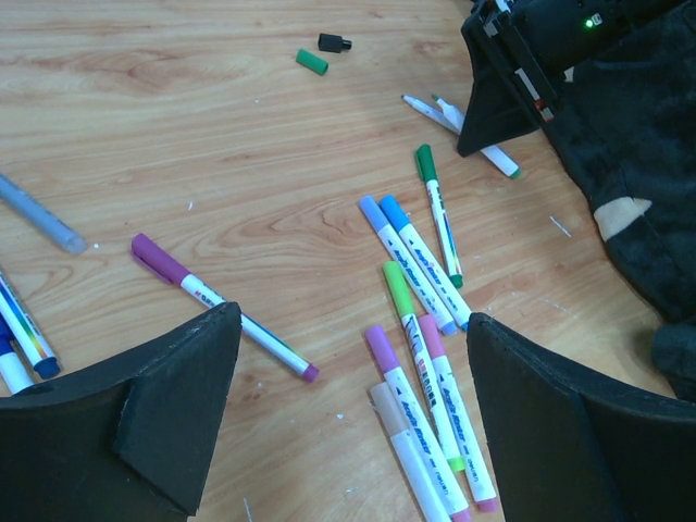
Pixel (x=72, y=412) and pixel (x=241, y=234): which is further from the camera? pixel (x=241, y=234)
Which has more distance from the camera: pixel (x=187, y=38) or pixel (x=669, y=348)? pixel (x=187, y=38)
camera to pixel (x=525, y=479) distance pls 9.6 cm
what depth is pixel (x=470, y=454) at 25.3 cm
